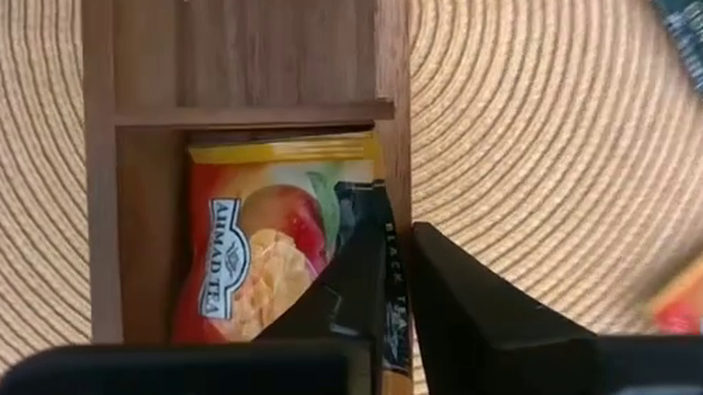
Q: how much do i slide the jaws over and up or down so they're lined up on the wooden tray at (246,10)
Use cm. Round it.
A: 5 centimeters left, then 5 centimeters up
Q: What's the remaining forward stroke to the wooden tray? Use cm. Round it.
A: 7 centimeters
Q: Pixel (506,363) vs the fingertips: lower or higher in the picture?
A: lower
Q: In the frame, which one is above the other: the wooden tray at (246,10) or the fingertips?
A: the wooden tray at (246,10)
